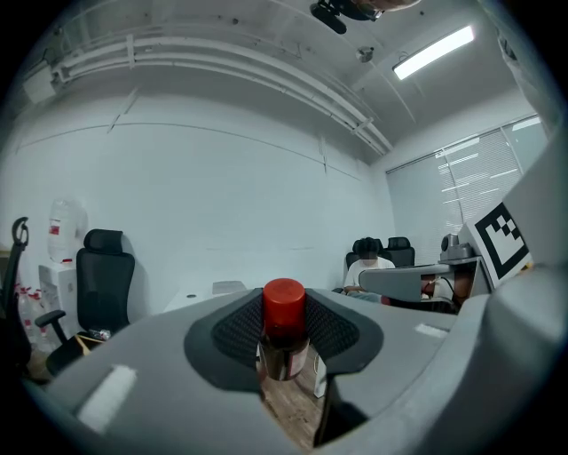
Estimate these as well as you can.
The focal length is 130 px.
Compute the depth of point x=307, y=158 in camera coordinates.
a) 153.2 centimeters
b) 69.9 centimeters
a)
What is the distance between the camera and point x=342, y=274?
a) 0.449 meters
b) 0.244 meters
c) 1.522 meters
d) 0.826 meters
c)
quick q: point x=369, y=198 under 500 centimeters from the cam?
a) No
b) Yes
b)
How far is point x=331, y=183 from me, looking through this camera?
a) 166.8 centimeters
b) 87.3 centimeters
a)
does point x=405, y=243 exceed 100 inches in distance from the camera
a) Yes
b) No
b)
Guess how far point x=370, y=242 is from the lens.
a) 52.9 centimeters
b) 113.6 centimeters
b)
